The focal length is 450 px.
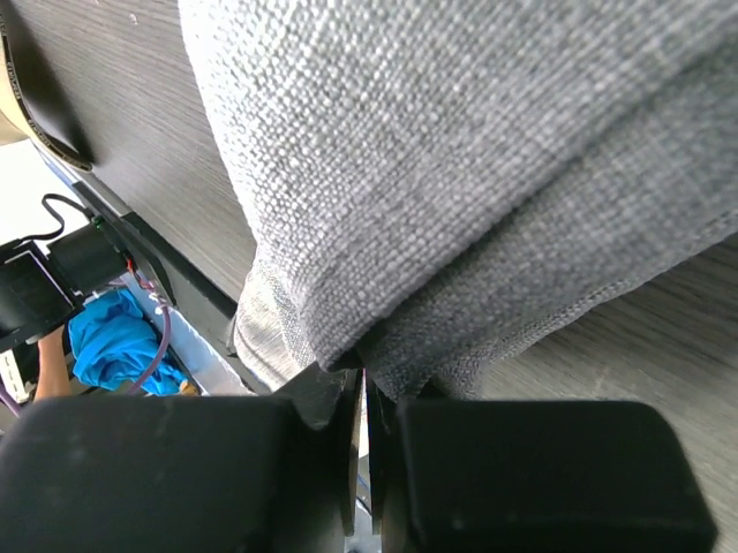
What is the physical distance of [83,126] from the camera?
1.112ft

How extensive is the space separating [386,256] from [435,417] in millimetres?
43

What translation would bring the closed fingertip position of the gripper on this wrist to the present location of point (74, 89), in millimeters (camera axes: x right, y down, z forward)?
(-194, -142, 147)

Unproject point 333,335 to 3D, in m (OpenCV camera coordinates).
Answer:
(-0.007, 0.012, 0.091)

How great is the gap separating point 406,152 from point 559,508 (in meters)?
0.055

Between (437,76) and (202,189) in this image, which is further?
(202,189)

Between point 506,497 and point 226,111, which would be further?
point 226,111

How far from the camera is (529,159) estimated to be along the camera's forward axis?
0.061 meters

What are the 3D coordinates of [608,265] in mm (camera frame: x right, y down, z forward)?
(33, -1, 63)

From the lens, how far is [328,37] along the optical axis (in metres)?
0.072

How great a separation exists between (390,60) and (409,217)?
24mm

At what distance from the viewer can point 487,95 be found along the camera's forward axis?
0.202 feet

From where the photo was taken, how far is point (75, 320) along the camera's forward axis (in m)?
0.795

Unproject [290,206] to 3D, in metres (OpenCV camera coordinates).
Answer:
(-0.016, -0.014, 0.089)

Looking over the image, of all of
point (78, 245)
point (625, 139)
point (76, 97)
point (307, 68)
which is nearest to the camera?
point (625, 139)

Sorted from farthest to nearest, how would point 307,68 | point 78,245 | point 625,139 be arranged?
1. point 78,245
2. point 307,68
3. point 625,139

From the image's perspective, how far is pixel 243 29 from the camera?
0.082 meters

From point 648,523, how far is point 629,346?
0.066 meters

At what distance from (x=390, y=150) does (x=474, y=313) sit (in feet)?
0.100

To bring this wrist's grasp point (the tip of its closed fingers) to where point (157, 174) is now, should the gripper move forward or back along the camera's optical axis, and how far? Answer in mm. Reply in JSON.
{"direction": "forward", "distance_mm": 114}

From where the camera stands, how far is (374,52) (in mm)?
68

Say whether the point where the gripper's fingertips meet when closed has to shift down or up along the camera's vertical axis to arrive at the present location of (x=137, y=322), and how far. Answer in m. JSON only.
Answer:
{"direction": "down", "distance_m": 0.067}

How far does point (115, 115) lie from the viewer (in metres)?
0.259

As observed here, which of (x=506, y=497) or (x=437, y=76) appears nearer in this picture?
(x=506, y=497)

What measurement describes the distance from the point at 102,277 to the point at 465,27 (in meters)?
0.494

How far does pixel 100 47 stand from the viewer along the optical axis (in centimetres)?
21.3

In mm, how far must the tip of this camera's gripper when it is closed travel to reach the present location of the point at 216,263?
160
